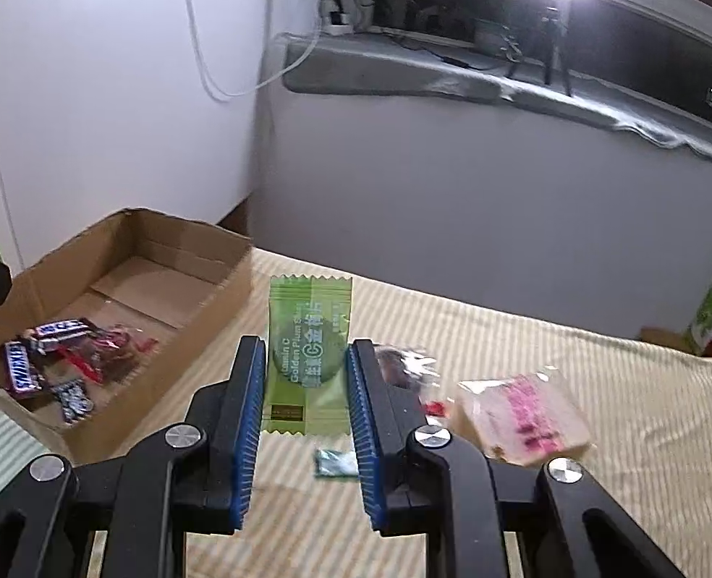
* **depth at the spot at pixel [28, 264] (m):** 0.367
* **sensor-to-spot at pixel [330, 129] distance (m):** 0.823
* **the spot at pixel [11, 437] distance to camera (m):** 0.246
* **point-to-point distance the spot at pixel [272, 561]–the spot at pixel [242, 477] (m):** 0.206
* **the spot at pixel [242, 477] distance from viewpoint (m):** 0.075
